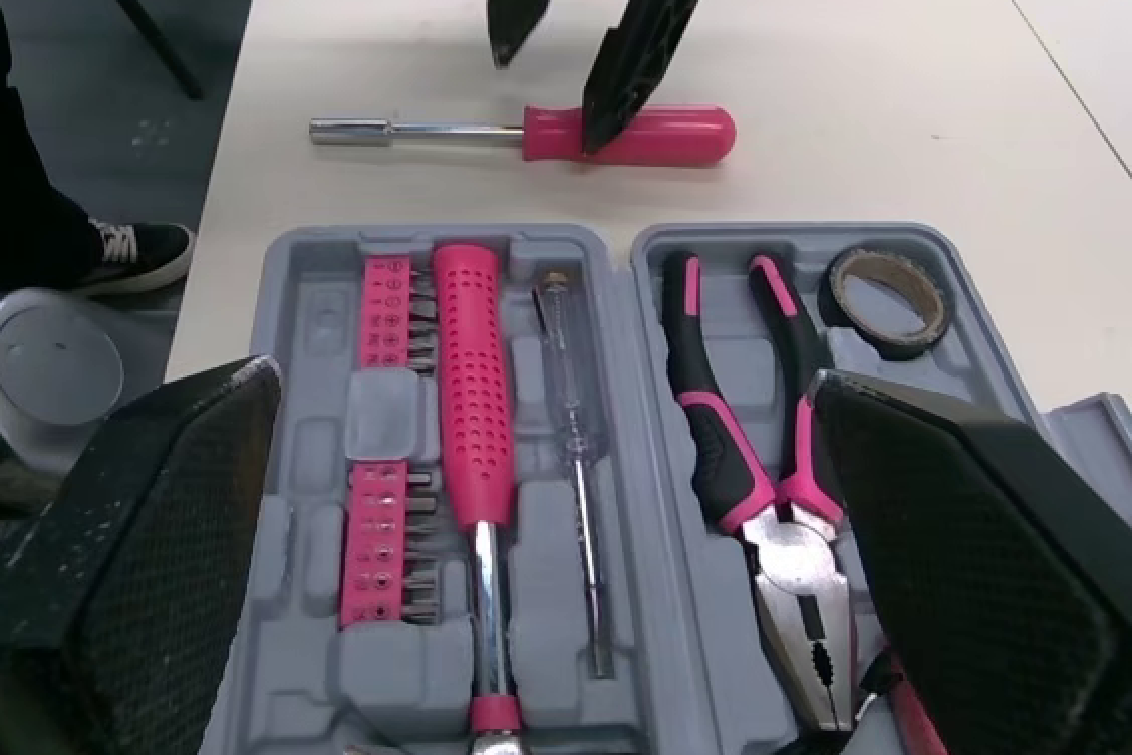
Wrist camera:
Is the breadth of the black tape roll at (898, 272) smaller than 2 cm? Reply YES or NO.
NO

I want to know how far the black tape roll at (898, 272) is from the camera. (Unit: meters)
0.285 m

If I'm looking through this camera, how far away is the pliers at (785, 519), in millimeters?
231 mm

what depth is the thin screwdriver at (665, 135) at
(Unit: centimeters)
32.0 cm

